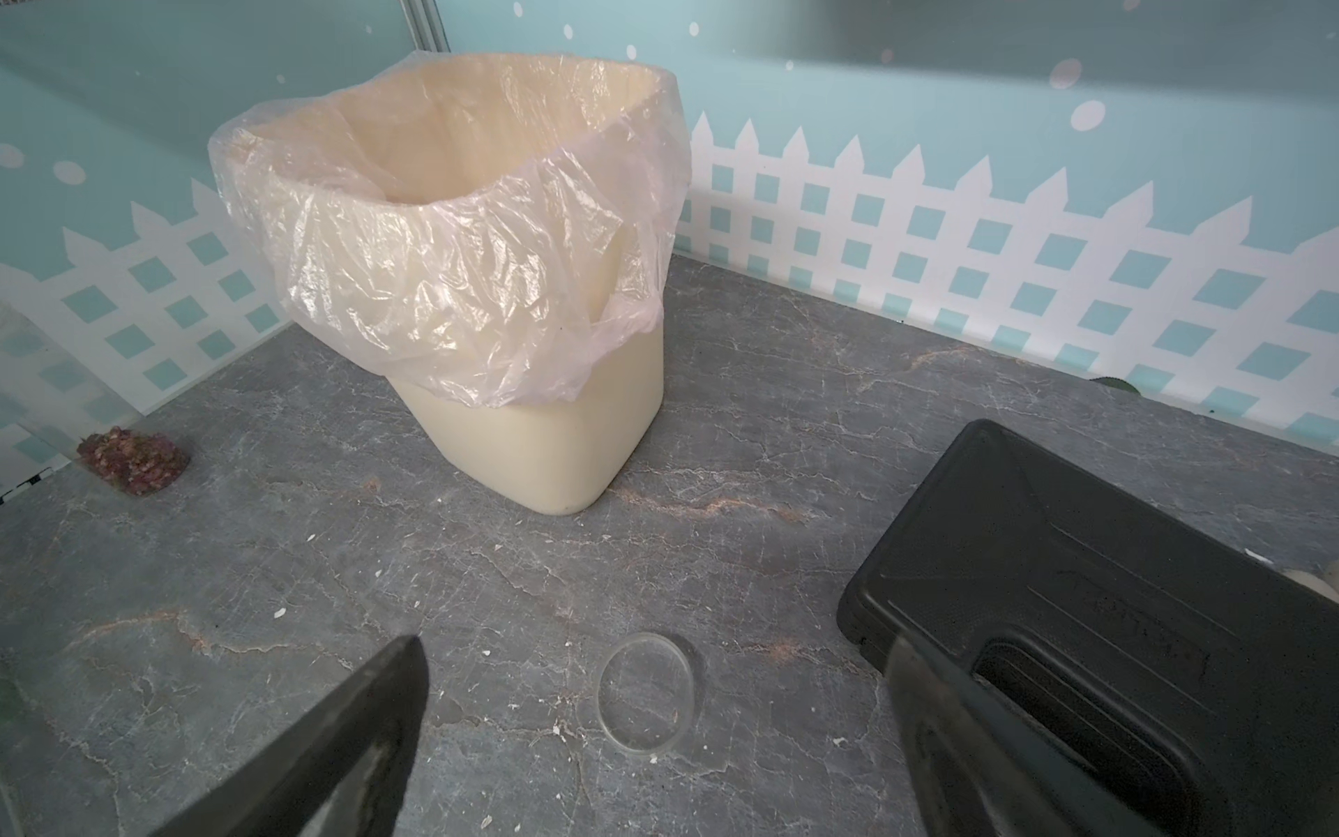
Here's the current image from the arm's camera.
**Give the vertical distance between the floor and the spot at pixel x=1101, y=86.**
21.3 centimeters

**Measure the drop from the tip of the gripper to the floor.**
24.3 centimeters

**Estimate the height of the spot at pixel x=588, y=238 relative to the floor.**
24.5 centimeters

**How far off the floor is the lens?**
34.7 centimeters

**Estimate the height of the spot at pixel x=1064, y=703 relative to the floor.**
4.9 centimeters

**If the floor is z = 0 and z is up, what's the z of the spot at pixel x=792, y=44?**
22.4 centimeters

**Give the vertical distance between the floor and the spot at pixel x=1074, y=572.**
6.5 centimeters

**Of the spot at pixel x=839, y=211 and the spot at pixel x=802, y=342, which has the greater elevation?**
the spot at pixel x=839, y=211

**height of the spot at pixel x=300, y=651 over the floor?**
0.0 centimeters

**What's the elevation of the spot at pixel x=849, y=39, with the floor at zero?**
23.1 centimeters

